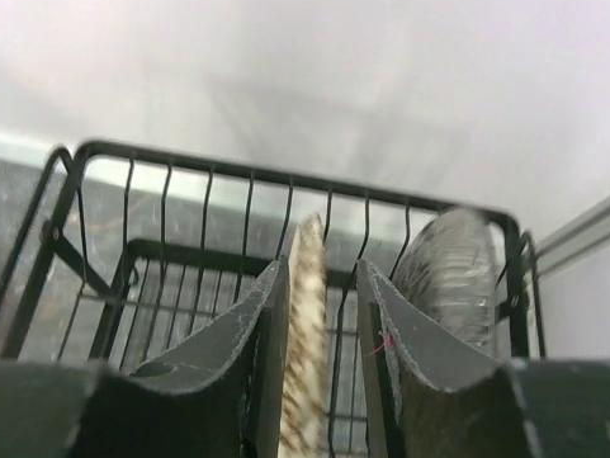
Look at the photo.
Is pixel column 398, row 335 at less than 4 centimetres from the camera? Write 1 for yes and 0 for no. 0
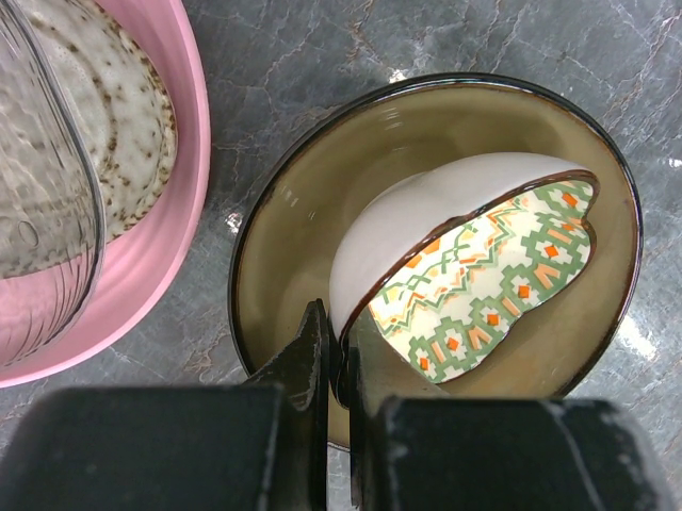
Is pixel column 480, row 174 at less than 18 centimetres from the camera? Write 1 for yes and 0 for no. 1
